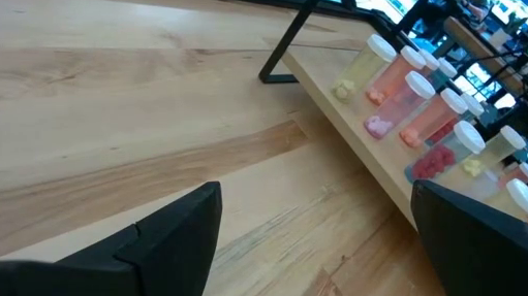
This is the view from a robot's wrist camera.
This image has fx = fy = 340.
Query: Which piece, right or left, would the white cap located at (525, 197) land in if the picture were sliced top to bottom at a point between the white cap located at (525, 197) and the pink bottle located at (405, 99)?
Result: right
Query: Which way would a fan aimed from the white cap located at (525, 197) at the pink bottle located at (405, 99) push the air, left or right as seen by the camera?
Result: left
